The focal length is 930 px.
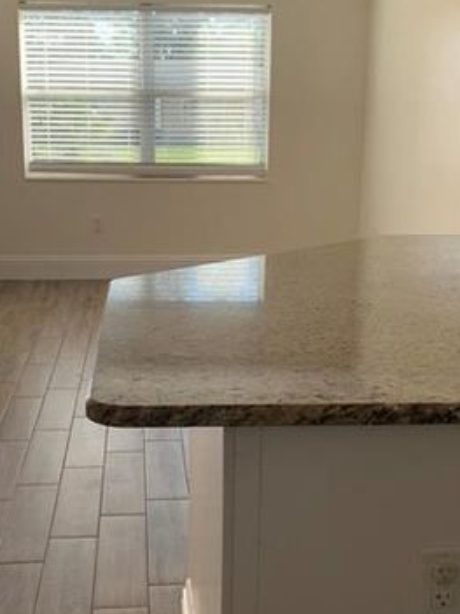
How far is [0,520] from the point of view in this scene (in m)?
3.00

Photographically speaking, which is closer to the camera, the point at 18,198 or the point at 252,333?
the point at 252,333

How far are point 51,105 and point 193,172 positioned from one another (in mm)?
1155

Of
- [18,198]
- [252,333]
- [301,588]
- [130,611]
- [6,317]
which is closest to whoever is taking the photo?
[301,588]

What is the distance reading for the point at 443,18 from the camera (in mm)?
5218

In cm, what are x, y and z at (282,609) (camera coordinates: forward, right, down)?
(133, 8, 44)

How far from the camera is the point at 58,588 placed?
2.58m

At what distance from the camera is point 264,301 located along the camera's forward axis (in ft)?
6.02

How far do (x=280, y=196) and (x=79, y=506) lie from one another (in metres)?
4.40

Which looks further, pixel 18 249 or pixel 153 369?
pixel 18 249

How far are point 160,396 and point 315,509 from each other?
28cm

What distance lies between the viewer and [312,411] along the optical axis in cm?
120

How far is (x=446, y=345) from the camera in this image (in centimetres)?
150

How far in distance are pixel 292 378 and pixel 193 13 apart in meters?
6.02

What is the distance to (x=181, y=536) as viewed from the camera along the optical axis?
2891mm

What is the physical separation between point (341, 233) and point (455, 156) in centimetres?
223

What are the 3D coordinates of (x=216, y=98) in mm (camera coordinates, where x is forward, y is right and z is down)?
(7008, -105, -1554)

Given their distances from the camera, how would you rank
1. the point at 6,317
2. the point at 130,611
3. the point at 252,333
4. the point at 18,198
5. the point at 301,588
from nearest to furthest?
the point at 301,588
the point at 252,333
the point at 130,611
the point at 6,317
the point at 18,198

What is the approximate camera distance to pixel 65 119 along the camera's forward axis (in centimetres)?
696

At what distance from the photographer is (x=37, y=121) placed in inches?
274

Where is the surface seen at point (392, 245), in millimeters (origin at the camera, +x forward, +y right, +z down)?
(2723, 475, -178)

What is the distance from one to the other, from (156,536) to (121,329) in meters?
1.48

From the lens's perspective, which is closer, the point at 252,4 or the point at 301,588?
the point at 301,588
